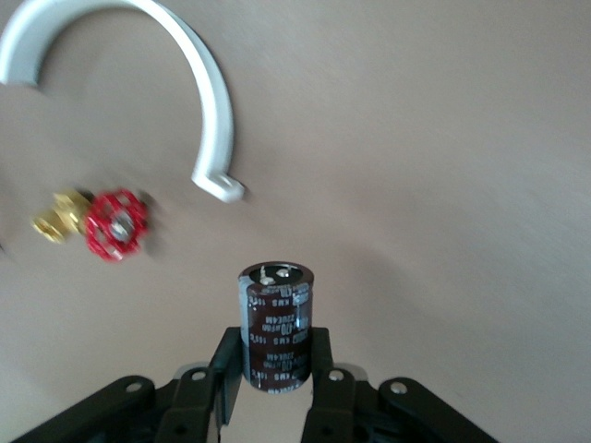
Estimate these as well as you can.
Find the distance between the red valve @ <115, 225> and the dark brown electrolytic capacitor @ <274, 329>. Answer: 0.164 m
